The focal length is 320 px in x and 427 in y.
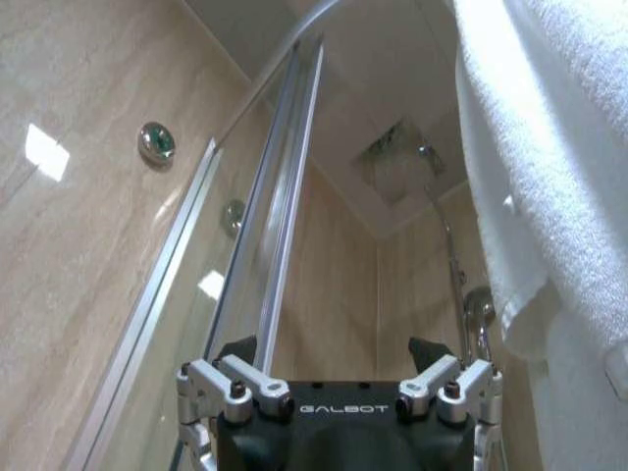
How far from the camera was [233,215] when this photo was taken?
3.106 ft

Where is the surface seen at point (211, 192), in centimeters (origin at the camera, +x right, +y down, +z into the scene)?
(-29.5, -9.8, 88.6)

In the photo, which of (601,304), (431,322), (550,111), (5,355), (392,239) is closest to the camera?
(601,304)

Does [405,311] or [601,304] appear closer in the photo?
[601,304]

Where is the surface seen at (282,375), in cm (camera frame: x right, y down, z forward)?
(-10.1, 29.0, 90.5)

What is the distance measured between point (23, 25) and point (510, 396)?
1366mm

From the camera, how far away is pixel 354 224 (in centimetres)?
149.2

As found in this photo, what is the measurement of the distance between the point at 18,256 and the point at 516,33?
2.617ft

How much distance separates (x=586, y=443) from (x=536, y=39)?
0.259 meters

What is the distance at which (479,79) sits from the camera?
0.346m

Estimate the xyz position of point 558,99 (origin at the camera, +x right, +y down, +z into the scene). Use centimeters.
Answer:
(19.2, -8.3, 25.2)

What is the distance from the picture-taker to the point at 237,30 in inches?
43.76

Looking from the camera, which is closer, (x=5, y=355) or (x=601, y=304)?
(x=601, y=304)

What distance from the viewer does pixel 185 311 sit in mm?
729

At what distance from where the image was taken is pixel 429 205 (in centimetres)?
145.0

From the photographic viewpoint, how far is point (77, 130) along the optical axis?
0.709m

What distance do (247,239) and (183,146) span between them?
0.595 metres

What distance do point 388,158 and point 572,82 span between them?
0.745 meters

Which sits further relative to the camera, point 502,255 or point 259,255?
point 259,255

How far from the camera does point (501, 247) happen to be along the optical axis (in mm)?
315

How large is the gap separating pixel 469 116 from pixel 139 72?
86.6 centimetres

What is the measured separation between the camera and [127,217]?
0.726 m

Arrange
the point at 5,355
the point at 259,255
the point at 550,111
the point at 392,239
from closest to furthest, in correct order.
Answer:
the point at 550,111
the point at 259,255
the point at 5,355
the point at 392,239
